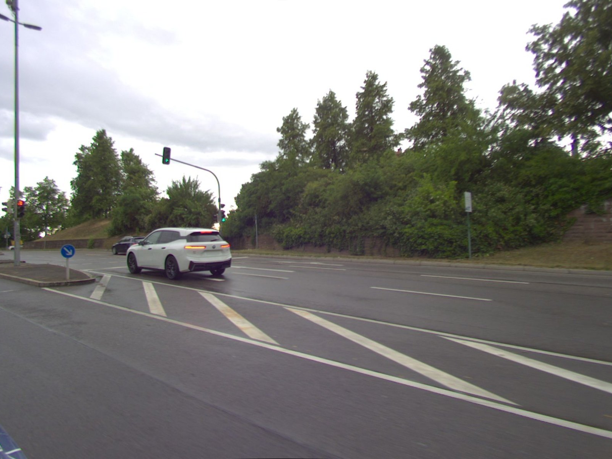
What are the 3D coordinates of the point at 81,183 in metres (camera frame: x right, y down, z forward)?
(-36.67, -7.31, 60.37)

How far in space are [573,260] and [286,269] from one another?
34.5 ft

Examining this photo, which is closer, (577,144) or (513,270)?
(513,270)

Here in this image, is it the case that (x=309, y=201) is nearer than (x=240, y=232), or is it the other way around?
(x=309, y=201)

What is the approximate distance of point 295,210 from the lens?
27.9 metres

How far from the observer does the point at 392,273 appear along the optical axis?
1375 centimetres

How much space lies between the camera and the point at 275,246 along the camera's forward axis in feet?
94.4

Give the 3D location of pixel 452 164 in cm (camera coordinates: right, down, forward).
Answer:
(739, -320, 1974)

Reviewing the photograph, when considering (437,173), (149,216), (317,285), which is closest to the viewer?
(317,285)

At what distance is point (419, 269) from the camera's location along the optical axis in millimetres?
14926

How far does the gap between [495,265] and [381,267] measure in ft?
13.8

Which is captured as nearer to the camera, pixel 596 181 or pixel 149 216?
pixel 596 181

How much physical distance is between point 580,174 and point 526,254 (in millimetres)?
4261

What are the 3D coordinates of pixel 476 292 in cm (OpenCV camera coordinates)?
(409, 147, 943)

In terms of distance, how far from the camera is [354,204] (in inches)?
832

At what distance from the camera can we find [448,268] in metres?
15.1

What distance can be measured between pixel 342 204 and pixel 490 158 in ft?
25.2

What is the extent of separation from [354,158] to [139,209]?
24.5 meters

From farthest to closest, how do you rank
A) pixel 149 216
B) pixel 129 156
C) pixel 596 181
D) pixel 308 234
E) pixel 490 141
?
pixel 129 156 → pixel 149 216 → pixel 308 234 → pixel 490 141 → pixel 596 181

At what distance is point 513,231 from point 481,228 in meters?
1.32

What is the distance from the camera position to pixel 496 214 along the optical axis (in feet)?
56.4

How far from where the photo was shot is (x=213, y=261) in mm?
12152

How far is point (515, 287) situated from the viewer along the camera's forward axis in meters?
10.2
